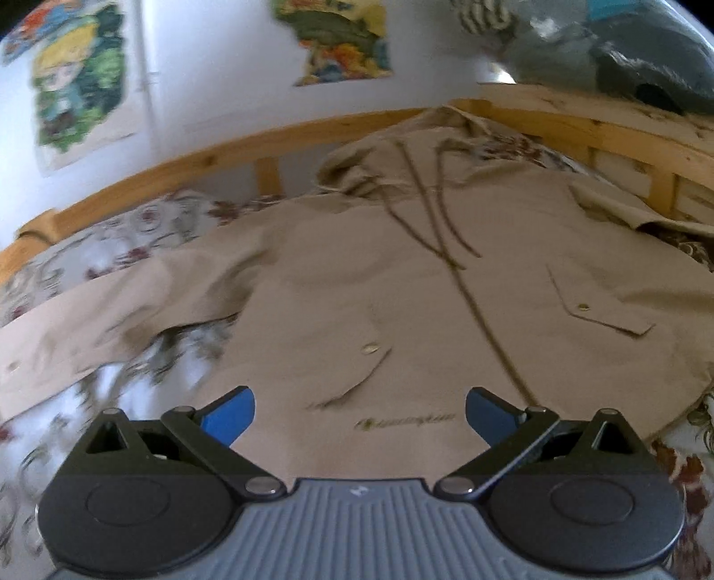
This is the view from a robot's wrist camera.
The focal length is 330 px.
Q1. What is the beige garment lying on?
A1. The beige garment is lying on a floral sheet on the bed.

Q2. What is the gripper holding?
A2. nothing

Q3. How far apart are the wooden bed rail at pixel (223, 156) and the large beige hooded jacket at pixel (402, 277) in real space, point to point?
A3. They're about 441 mm apart.

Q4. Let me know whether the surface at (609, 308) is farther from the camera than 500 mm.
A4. no

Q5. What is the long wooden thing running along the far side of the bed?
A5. a bed rail

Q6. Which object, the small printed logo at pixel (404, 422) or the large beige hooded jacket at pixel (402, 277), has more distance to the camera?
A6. Farther: the large beige hooded jacket

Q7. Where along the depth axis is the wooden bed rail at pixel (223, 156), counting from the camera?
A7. Estimated at 573 mm.

